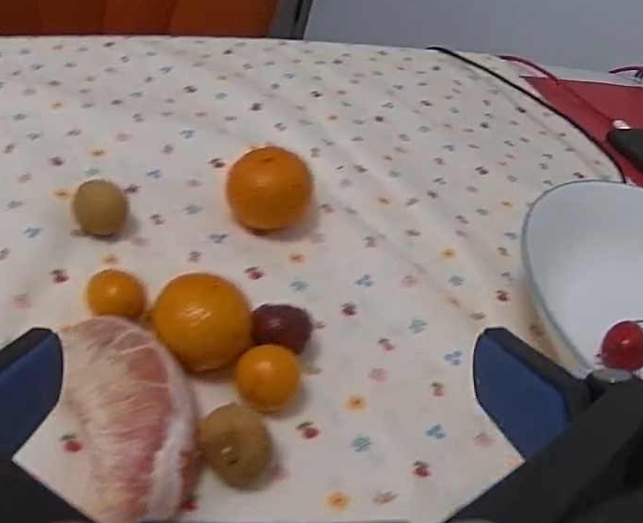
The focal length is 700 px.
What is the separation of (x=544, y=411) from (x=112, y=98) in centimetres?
36.8

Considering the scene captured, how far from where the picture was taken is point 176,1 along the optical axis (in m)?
0.93

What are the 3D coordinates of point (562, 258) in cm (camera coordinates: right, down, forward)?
(13.2, 0.1, 36.6)

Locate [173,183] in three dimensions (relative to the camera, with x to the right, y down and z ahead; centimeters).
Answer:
(-7.9, -4.1, 36.4)

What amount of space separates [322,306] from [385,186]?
11.5 cm

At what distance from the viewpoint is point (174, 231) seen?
1.103 feet

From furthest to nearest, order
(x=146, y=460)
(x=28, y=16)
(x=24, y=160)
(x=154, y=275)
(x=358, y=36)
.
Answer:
(x=358, y=36) → (x=28, y=16) → (x=24, y=160) → (x=154, y=275) → (x=146, y=460)

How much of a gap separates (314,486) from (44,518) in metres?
0.19

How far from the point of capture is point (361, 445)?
0.878 ft

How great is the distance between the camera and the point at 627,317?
0.36 meters

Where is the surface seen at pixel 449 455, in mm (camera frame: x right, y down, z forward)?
(52, 80, 273)

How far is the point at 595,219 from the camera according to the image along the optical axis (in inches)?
15.33

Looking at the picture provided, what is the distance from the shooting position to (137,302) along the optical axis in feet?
0.89

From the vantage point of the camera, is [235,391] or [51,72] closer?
[235,391]

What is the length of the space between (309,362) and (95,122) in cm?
19.9

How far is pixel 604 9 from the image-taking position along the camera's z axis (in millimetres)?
1070

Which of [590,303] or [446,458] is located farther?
[590,303]

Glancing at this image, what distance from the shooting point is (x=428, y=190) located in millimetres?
419

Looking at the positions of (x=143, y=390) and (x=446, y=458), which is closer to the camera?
(x=143, y=390)

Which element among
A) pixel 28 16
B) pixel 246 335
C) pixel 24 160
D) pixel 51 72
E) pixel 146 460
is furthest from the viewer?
pixel 28 16

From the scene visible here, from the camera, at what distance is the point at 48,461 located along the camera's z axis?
0.23 metres

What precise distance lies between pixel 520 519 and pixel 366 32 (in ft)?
6.04

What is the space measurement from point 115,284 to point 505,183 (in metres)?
0.28
